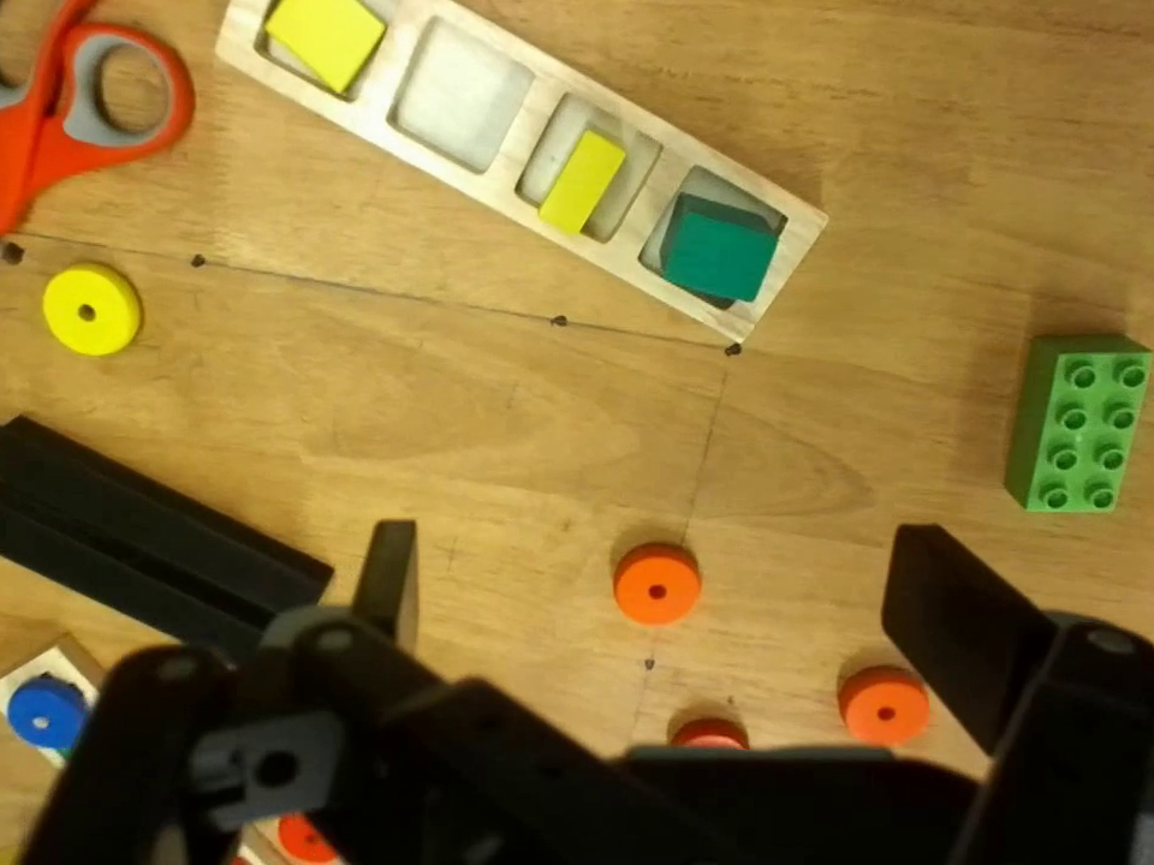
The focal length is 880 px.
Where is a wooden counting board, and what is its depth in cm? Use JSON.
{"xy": [404, 67], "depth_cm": 30.2}
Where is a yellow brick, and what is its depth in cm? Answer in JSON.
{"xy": [596, 157], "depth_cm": 28.9}
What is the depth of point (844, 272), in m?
0.33
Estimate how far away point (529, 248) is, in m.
0.33
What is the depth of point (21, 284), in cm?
36.0
